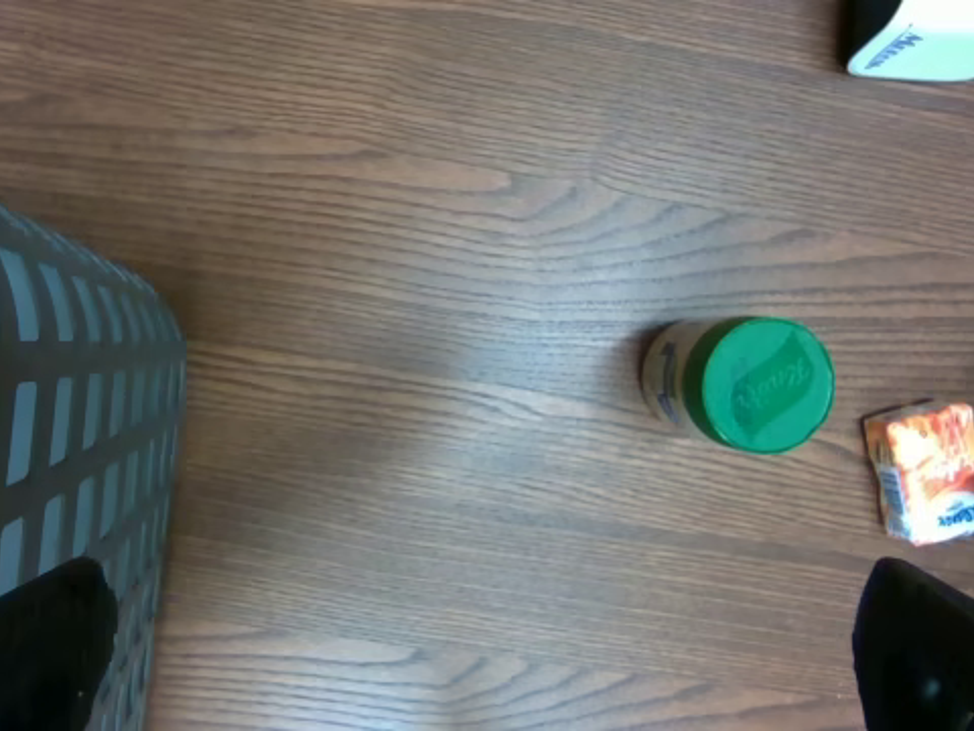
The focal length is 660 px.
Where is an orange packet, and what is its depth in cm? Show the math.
Pixel: (922, 437)
Endpoints: (915, 404), (944, 539)
Span in the image = √((944 - 915)² + (539 - 404)²) = 138 px
True span ≈ 8.0 cm
Distance = focal length × true span / span in the image = 660 × 8.0 / 138 = 38.3 cm
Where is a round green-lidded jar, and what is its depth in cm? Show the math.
Pixel: (737, 374)
Endpoints: (737, 317), (737, 447)
Span in the image = 447 - 317 = 130 px
True span ≈ 6.1 cm
Distance = focal length × true span / span in the image = 660 × 6.1 / 130 = 31.0 cm
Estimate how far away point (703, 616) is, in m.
0.402
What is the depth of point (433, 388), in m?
0.384
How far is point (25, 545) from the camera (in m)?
0.176
